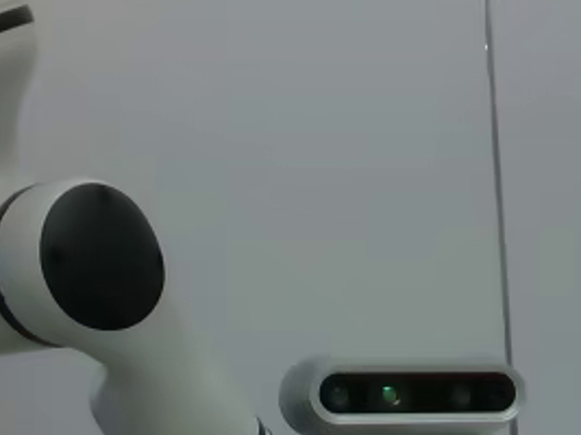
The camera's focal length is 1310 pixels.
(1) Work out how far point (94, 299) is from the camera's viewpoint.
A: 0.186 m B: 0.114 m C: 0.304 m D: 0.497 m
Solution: D: 0.497 m
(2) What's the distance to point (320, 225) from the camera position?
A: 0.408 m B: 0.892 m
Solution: B: 0.892 m
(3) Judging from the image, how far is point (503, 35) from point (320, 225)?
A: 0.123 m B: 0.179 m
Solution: B: 0.179 m
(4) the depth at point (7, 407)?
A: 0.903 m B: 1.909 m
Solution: A: 0.903 m
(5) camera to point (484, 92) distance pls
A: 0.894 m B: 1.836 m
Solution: A: 0.894 m
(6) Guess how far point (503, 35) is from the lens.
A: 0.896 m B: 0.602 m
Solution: A: 0.896 m
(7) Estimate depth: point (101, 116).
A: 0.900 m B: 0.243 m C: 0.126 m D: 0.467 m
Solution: A: 0.900 m
